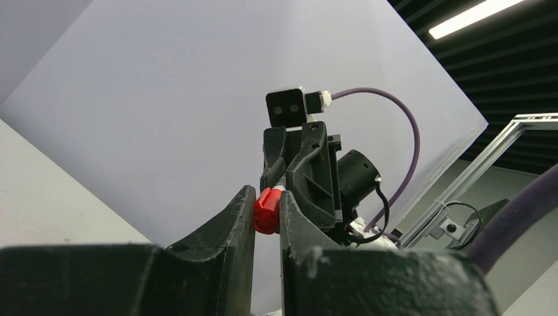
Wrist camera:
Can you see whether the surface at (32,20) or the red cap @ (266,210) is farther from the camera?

The surface at (32,20).

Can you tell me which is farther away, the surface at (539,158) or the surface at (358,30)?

The surface at (539,158).

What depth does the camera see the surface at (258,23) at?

About 75 centimeters.

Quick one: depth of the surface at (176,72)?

About 74 centimeters.

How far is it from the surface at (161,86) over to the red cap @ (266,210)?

About 71 centimeters.

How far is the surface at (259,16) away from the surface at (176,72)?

About 26 centimeters.

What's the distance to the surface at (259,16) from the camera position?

About 75 centimeters.

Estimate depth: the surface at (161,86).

About 74 centimeters.

